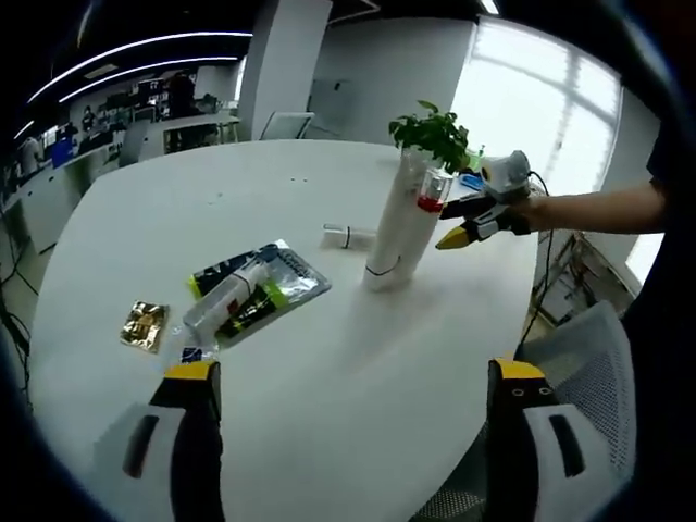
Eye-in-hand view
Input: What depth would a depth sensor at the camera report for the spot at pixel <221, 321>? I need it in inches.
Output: About 8.0 inches from the camera.
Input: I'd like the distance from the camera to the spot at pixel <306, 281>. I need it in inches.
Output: The depth is 11.6 inches.
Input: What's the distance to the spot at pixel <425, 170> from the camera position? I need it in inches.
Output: Close to 9.4 inches.
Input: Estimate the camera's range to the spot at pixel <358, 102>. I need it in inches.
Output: Somewhere near 102.7 inches.
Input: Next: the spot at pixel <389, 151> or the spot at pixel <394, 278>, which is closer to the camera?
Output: That's the spot at pixel <394, 278>.
